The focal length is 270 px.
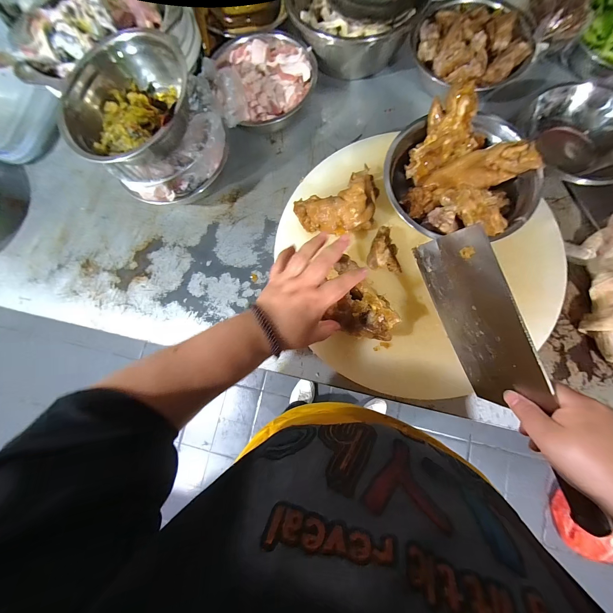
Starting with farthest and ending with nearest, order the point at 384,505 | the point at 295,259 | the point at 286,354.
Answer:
the point at 286,354 > the point at 295,259 > the point at 384,505

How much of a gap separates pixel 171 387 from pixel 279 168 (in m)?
0.431

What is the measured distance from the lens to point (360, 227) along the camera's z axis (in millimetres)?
396

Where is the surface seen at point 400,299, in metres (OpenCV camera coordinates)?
(0.139, -0.011, 0.395)

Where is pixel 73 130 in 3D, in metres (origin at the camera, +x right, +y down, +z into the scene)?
(-0.330, -0.249, 0.380)

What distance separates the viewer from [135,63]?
1.242ft

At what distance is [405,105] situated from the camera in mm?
505

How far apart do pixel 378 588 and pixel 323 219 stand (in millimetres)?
372

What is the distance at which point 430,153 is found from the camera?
385mm

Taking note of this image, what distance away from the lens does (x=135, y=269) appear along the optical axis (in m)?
0.482

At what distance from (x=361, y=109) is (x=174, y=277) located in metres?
0.474

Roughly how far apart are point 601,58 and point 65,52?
87.4 centimetres

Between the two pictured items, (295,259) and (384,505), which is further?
(295,259)

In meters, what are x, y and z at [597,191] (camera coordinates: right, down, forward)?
(0.466, -0.185, 0.430)

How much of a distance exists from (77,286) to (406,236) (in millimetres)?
574

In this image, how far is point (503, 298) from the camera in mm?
246

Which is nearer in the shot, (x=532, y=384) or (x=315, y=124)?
(x=532, y=384)

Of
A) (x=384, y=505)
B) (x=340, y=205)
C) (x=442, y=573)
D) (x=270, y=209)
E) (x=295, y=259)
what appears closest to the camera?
(x=442, y=573)

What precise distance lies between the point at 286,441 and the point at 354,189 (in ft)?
1.086

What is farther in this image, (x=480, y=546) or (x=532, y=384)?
(x=532, y=384)

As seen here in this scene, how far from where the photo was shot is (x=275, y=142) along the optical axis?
1.695ft

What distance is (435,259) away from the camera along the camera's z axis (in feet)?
0.989

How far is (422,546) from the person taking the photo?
0.534 ft
